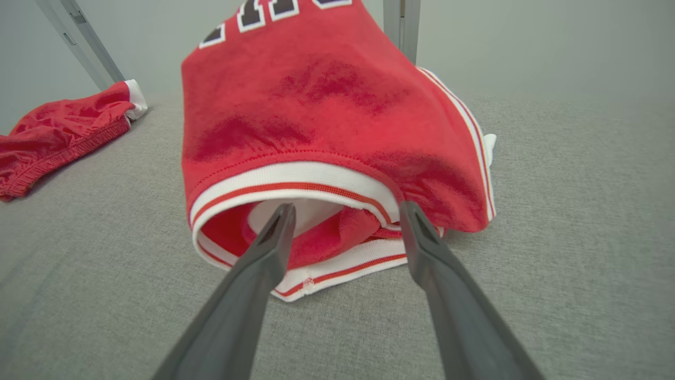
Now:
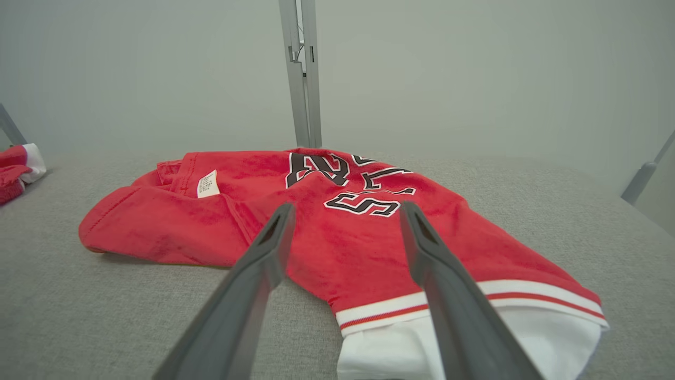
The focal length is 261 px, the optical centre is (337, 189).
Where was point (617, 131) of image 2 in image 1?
out of view
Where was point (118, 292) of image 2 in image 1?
hidden
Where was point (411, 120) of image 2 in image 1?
[540, 49]
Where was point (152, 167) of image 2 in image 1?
hidden
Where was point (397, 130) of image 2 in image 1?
[519, 63]
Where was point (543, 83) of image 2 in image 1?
out of view
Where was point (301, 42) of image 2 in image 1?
out of view
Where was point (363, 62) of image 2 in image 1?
out of view
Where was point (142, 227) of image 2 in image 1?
hidden
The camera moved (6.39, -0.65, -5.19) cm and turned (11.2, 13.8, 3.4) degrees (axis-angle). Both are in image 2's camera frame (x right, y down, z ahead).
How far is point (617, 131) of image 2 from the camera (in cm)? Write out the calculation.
In image 1: out of view, so can't triangulate
Depth by eye ≈ 67.7 cm
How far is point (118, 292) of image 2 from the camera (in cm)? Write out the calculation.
In image 1: hidden, so can't triangulate
Depth by eye ≈ 22.1 cm
